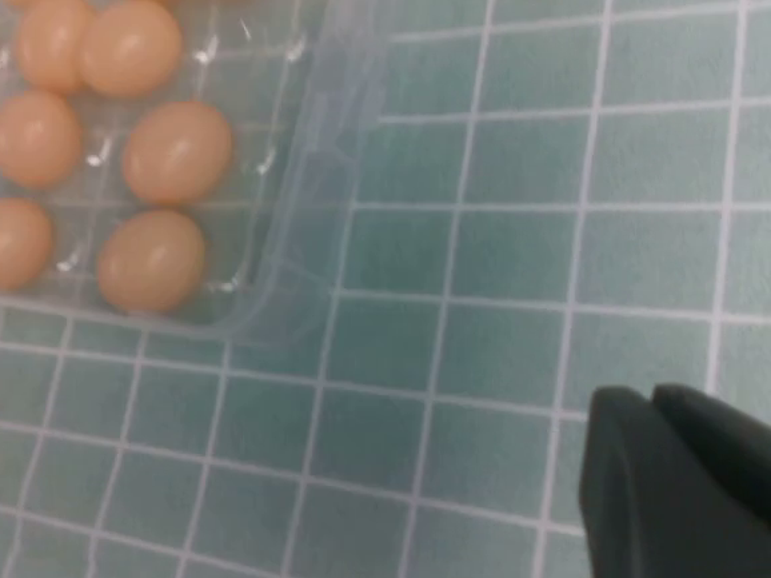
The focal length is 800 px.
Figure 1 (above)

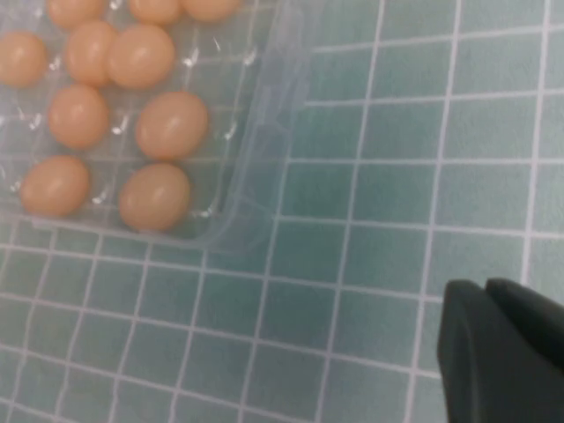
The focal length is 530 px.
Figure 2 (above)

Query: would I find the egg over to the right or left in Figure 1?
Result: left
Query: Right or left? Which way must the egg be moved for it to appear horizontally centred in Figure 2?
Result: right
